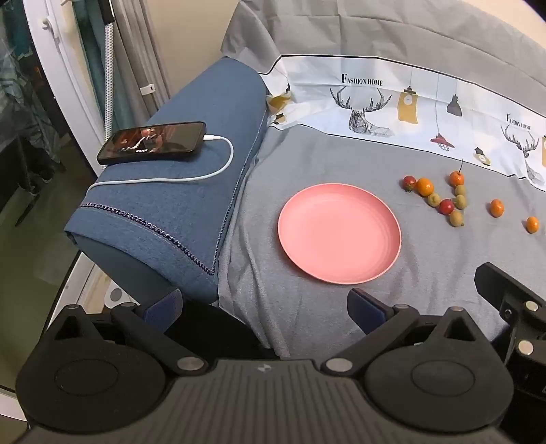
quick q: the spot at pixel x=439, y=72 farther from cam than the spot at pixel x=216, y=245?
yes
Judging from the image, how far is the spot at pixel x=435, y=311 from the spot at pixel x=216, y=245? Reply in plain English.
About 339mm, straight-line.
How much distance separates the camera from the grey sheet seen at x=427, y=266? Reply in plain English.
Roughly 346mm.
